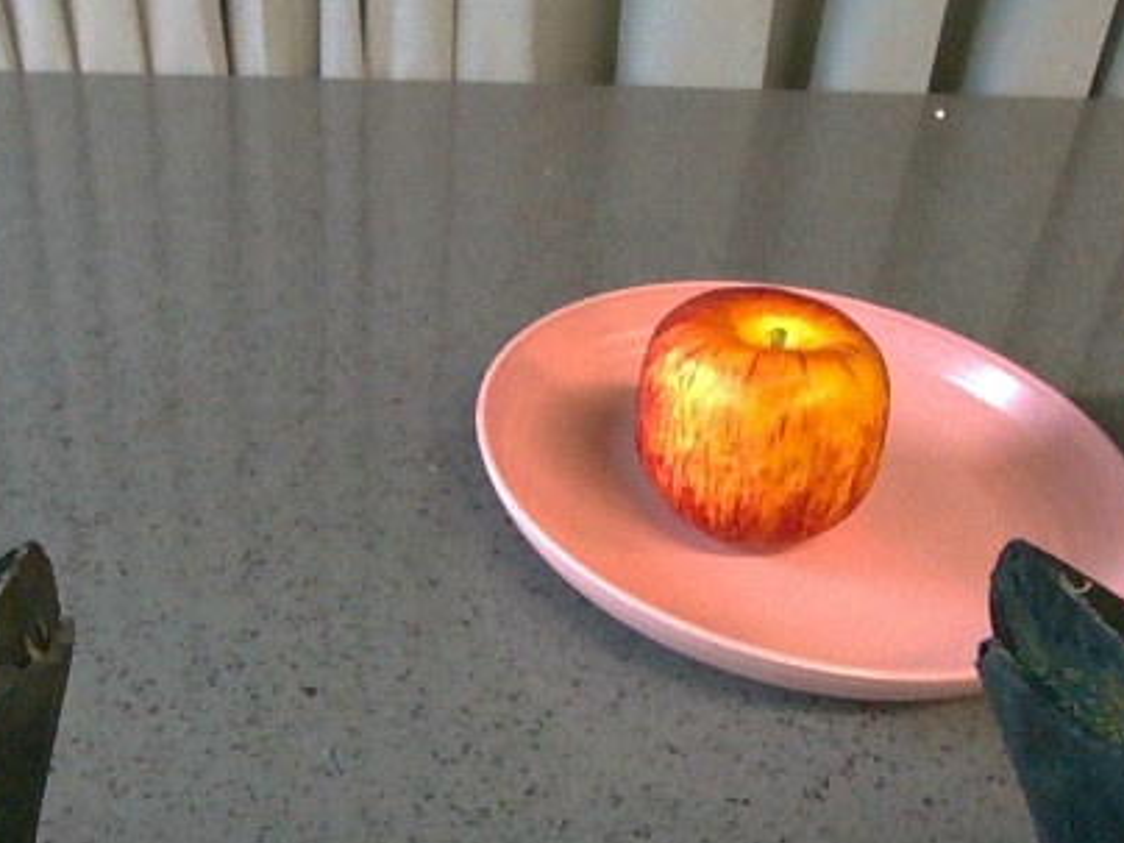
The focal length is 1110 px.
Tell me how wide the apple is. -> 67 mm
